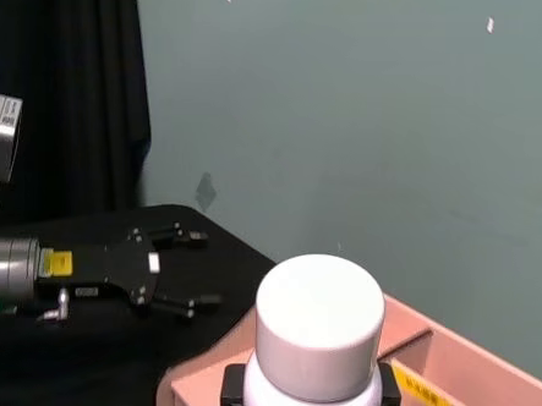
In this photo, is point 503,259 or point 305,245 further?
point 305,245

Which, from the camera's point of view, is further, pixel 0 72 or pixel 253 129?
pixel 0 72

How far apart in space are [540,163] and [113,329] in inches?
18.78

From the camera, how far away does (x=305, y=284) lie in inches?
5.04

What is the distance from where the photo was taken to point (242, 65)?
75.0cm

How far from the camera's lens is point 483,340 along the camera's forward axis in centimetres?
49.0

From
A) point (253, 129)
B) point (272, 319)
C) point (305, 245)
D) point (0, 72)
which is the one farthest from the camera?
point (0, 72)

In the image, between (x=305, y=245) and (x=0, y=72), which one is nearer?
(x=305, y=245)

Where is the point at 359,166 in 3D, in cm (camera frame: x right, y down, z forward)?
(10.9, -4.4, 59.4)

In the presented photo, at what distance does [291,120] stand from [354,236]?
187 millimetres

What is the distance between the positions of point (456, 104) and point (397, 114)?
74mm

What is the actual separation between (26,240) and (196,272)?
12.85 inches

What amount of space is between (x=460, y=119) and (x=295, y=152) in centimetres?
25.7

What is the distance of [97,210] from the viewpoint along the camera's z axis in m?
1.035

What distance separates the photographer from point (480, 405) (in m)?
0.343

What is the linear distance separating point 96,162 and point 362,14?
2.159 feet

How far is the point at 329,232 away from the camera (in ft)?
2.143

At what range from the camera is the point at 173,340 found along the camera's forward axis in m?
0.544

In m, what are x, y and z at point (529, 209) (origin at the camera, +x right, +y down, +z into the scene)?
(0.239, 0.006, 0.437)

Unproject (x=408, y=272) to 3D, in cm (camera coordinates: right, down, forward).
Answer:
(16.1, 8.1, 55.6)

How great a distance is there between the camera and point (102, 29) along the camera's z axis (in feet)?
3.135

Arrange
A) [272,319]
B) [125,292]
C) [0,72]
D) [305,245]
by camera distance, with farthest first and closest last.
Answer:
[0,72], [305,245], [125,292], [272,319]

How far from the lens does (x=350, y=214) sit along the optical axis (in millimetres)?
617
